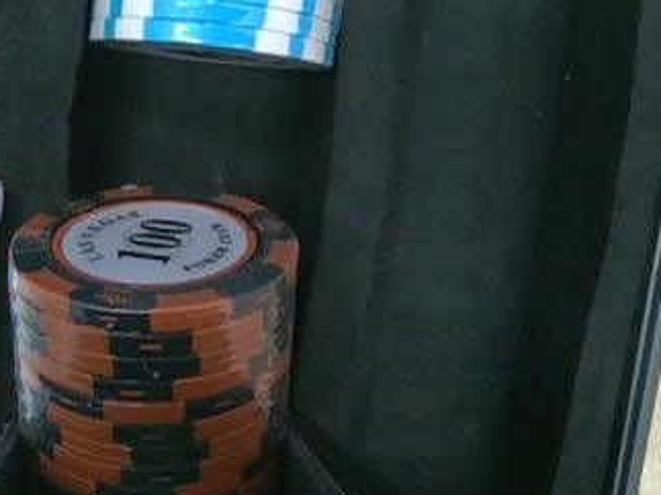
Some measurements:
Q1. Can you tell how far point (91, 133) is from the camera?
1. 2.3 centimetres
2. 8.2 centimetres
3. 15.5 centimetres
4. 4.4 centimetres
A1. 3

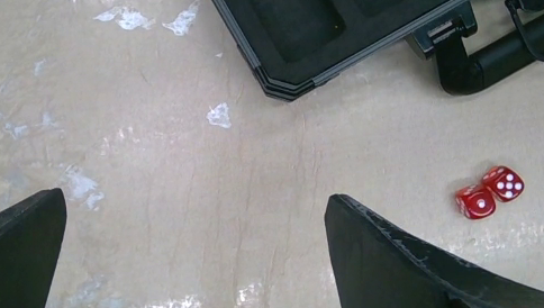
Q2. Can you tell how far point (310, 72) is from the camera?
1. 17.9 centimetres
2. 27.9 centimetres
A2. 2

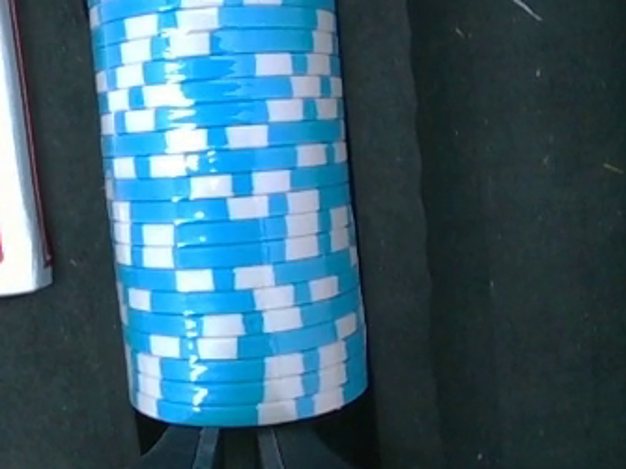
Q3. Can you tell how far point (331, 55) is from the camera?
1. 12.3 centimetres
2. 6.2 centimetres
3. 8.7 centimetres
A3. 1

